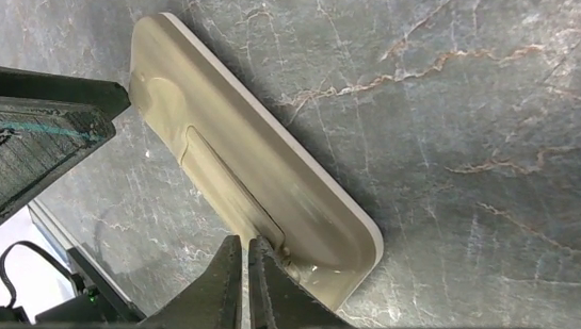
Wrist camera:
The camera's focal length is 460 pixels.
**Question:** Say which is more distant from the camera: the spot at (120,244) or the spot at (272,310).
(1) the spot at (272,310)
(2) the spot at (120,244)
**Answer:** 2

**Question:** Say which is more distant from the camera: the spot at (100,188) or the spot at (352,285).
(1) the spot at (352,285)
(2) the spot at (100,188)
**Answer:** 2

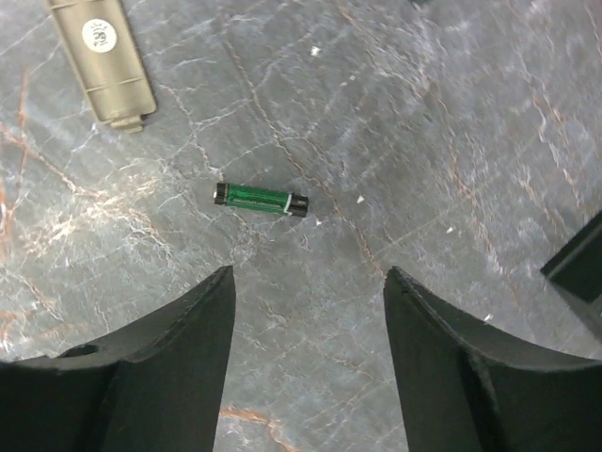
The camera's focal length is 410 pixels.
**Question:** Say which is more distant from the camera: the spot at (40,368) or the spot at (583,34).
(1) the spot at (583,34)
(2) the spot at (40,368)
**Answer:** 1

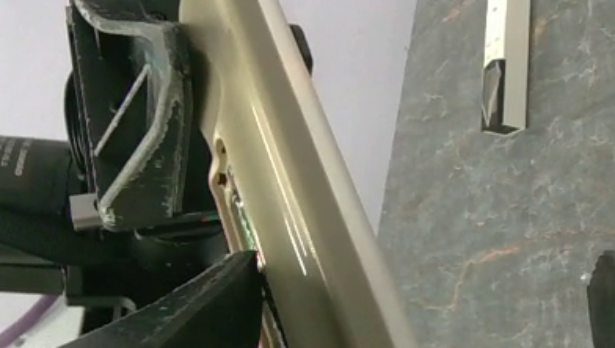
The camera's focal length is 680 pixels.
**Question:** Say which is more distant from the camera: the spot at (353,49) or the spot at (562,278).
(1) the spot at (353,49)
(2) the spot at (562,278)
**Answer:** 1

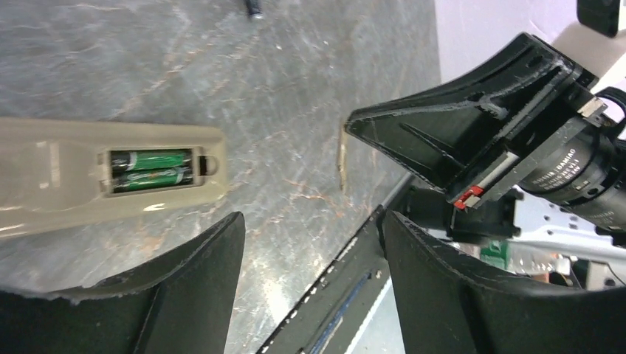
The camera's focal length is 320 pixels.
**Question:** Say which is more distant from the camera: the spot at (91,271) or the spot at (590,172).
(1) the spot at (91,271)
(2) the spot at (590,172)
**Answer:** 2

